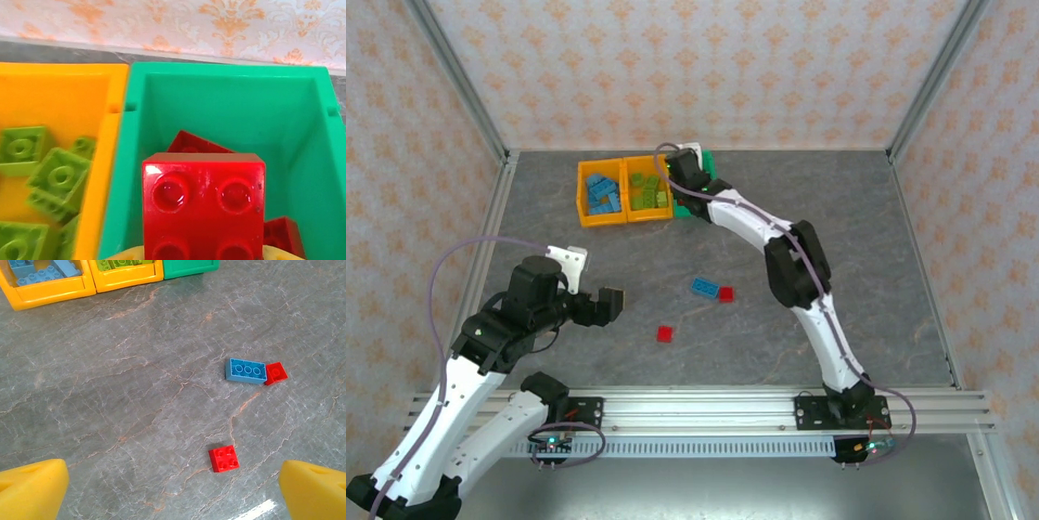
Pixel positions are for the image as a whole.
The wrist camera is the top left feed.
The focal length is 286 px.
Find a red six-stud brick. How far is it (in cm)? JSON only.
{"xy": [204, 230], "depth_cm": 7.2}
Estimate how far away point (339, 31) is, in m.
0.265
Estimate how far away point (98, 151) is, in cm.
14.4
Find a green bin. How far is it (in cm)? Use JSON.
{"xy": [224, 98], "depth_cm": 18.3}
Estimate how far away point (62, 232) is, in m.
0.182
